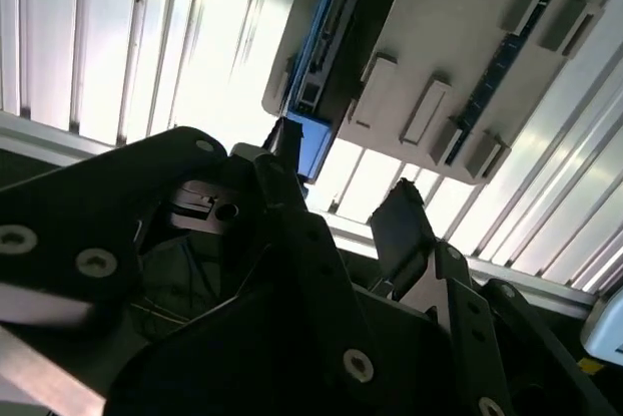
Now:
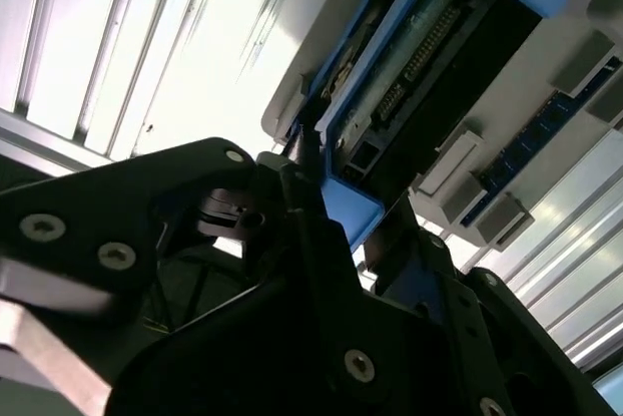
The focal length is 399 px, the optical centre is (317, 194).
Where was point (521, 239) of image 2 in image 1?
[510, 172]
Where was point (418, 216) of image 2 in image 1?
[411, 164]
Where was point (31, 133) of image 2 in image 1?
[84, 145]
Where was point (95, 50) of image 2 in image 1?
[123, 68]
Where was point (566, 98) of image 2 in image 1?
[514, 37]
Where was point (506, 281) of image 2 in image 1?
[506, 214]
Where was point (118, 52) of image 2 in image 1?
[141, 67]
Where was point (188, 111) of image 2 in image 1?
[203, 105]
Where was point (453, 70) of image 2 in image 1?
[353, 22]
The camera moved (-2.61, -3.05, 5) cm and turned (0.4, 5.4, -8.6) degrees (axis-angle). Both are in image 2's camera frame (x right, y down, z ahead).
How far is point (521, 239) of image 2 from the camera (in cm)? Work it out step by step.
Same point in image 1: (510, 172)
Lens distortion: small
Corrected for the turn = (510, 172) rotated by (-0.4, -5.4, 8.6) degrees = (466, 201)
Parallax in x = 466 − 521 = -55 px
Pixels from centre = 466 − 317 = 149 px
Depth = (focal length × move right − pixels from centre × move ahead) ÷ parallax = (399 × (-2.61) − 149 × 5) ÷ (-55) = (-1041.39 − 745) ÷ (-55) = -1786.39 ÷ (-55) = 32.5 cm
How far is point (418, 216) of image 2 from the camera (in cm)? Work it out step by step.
Same point in image 1: (411, 164)
Lens distortion: small
Corrected for the turn = (411, 164) rotated by (-0.4, -5.4, 8.6) degrees = (375, 179)
Parallax in x = 375 − 418 = -43 px
Pixels from centre = 375 − 317 = 58 px
Depth = (focal length × move right − pixels from centre × move ahead) ÷ parallax = (399 × (-2.61) − 58 × 5) ÷ (-43) = (-1041.39 − 290) ÷ (-43) = -1331.39 ÷ (-43) = 31.0 cm
